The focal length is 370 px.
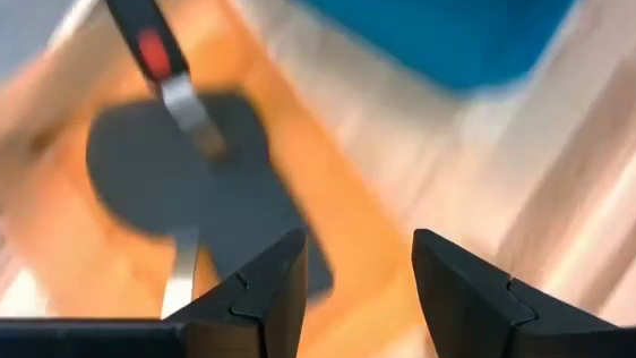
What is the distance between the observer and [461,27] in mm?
287

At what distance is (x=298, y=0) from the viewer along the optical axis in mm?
300

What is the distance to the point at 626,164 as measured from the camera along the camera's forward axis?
283 mm

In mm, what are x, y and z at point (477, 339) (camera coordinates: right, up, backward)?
(30, -30, -67)

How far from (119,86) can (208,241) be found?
0.474 ft

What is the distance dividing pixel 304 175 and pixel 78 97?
186 millimetres

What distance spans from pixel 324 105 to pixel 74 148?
0.676 feet

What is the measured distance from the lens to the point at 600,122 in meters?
0.28

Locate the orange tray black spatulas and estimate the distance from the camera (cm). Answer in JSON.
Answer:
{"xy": [190, 175], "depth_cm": 29.9}

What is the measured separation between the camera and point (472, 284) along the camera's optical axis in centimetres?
6.9

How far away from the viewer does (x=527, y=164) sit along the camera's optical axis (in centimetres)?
28.8

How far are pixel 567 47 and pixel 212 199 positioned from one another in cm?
31.1

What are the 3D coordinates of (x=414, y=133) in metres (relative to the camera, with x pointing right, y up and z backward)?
(0.078, 0.037, -0.294)

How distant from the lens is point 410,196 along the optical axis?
29.3 cm

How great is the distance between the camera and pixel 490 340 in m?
0.06
